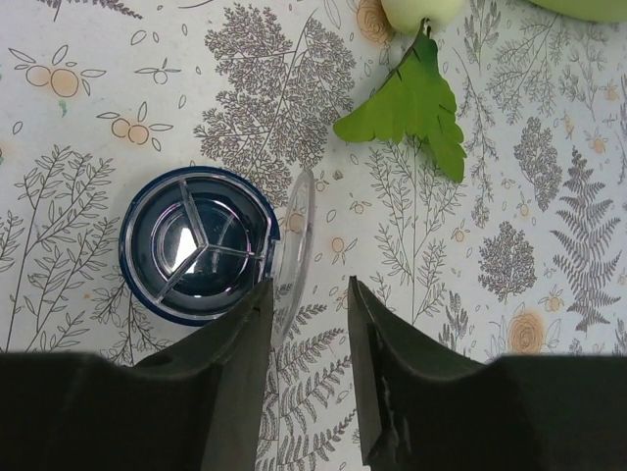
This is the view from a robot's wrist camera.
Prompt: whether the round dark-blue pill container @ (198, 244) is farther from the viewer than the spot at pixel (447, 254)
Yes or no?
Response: No

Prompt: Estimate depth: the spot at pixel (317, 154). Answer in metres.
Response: It's about 0.224 metres away.

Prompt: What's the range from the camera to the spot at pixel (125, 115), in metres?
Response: That's 0.182 metres.

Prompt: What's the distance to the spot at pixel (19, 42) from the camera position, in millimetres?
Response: 166 millimetres from the camera.

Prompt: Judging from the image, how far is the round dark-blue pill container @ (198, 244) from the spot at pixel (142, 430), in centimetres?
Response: About 14.5 centimetres apart.

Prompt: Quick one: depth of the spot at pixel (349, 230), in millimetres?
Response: It's about 230 millimetres away.

